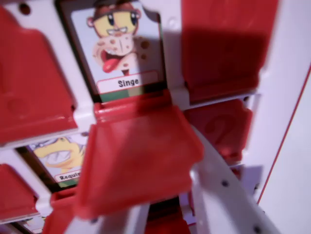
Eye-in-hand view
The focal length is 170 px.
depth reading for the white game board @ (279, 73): 5.8 centimetres
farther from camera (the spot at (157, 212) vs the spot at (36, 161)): the spot at (157, 212)
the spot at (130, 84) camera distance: 5.9 centimetres
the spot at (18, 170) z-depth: 6.3 centimetres
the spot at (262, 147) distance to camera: 7.8 centimetres
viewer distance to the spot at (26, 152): 6.5 centimetres
